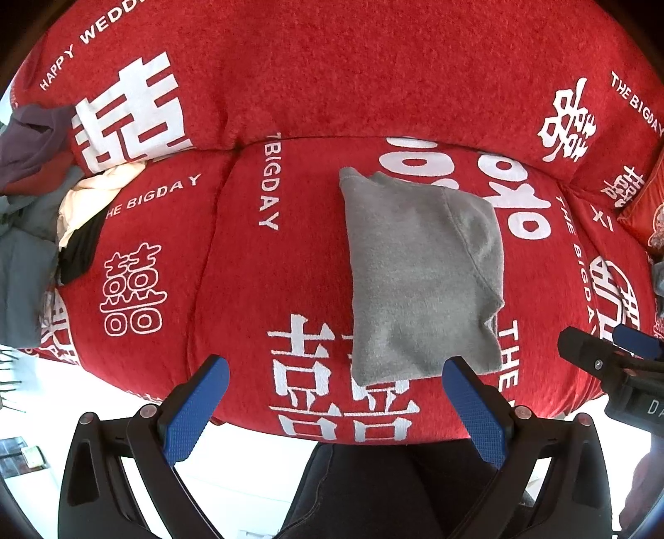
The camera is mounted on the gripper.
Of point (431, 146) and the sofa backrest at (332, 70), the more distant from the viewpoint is point (431, 146).
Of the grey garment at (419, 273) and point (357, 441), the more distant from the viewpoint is point (357, 441).
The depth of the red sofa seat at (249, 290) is 36.8 cm.
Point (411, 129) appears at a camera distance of 38.1 cm.
